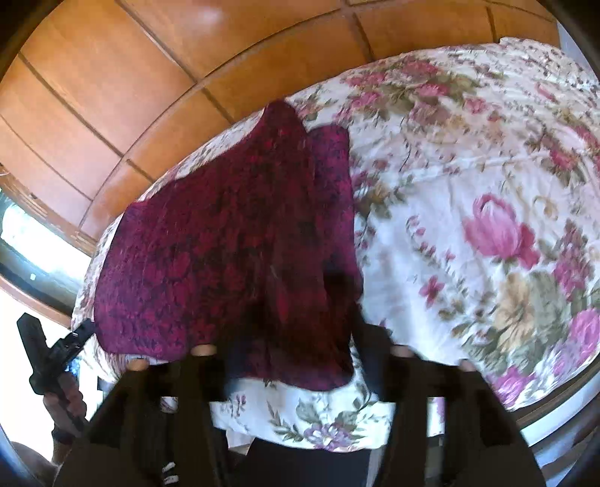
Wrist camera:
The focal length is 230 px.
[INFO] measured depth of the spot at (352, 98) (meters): 0.291
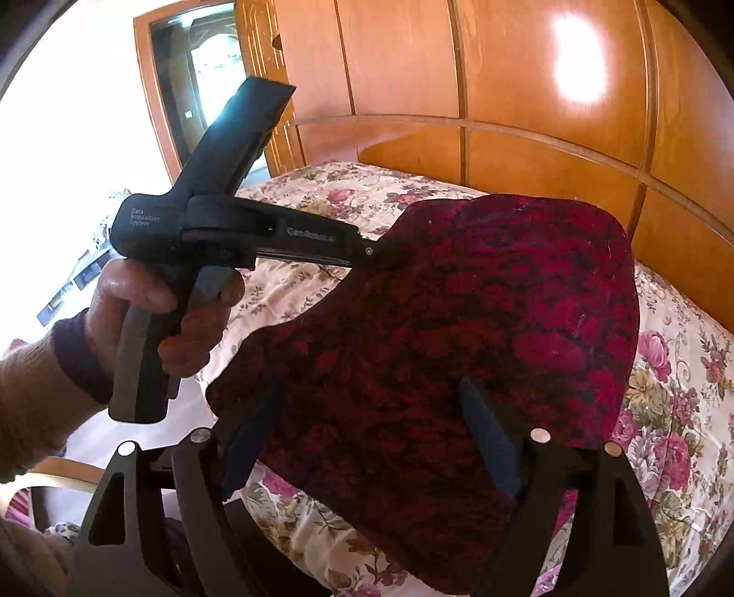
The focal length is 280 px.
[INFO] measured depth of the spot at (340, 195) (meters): 0.551
